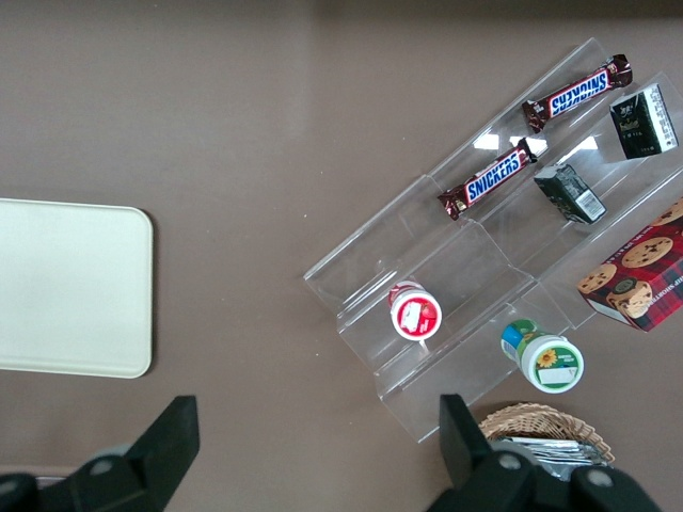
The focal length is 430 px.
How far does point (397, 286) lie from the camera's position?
471 mm

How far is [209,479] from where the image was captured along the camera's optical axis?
2.176 ft

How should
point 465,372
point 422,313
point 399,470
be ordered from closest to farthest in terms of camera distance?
point 422,313 < point 465,372 < point 399,470

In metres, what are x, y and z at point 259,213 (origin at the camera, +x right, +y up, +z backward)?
(-0.127, 0.056, -0.609)

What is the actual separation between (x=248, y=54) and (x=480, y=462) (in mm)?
603

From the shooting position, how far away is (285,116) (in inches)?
23.25

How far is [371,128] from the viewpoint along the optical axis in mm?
589

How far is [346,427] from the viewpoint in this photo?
0.643 metres

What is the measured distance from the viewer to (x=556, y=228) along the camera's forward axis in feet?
1.939

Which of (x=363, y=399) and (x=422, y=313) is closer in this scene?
(x=422, y=313)

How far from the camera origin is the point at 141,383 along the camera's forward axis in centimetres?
65.0

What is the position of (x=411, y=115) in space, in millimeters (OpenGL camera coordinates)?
(88, 190, -586)

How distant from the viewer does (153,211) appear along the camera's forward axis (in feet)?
2.020

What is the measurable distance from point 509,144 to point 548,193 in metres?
0.090

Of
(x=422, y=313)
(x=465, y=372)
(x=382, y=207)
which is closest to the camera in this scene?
(x=422, y=313)

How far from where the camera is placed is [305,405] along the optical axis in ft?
2.101

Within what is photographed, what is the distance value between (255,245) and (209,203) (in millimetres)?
90

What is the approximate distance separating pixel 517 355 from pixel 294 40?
48.5 cm

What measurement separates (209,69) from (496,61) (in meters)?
0.392

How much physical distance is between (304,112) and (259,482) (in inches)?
22.20

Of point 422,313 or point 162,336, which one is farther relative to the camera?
point 162,336

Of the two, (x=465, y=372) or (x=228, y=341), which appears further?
(x=228, y=341)

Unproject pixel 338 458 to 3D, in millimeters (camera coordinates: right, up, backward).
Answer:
(-14, -315, -651)
